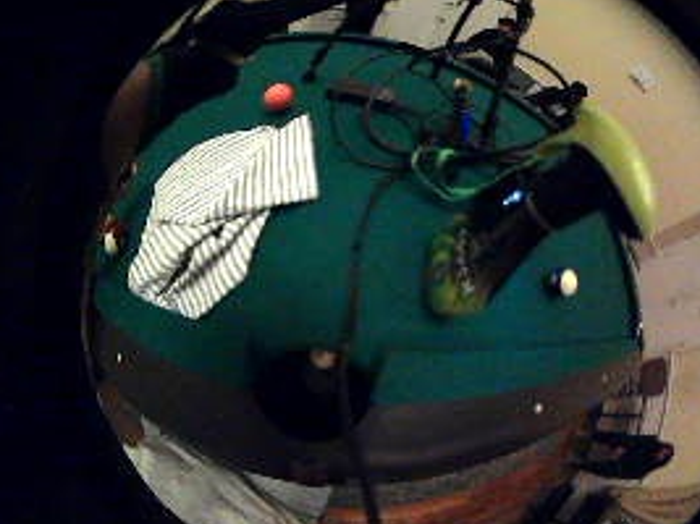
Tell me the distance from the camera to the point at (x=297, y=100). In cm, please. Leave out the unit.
37.2

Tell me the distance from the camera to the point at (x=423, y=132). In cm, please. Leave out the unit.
32.3

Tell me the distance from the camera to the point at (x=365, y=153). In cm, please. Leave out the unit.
32.1

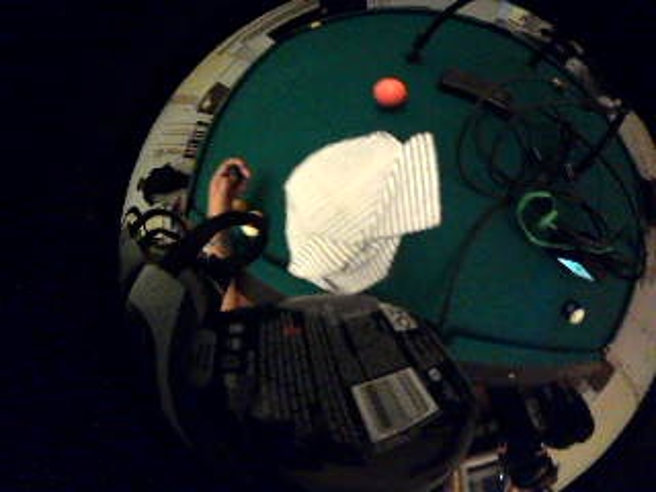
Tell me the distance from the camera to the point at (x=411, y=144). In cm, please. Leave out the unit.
22.6

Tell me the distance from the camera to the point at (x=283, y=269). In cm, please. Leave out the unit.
31.6

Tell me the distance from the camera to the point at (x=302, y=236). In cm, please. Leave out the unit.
29.0

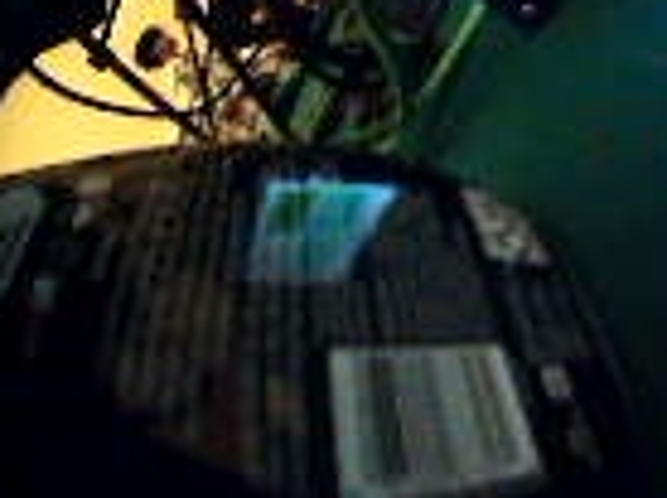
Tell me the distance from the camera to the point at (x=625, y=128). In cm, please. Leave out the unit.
10.2

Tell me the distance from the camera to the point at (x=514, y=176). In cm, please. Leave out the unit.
15.5

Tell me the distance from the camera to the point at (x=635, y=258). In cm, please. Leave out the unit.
9.6

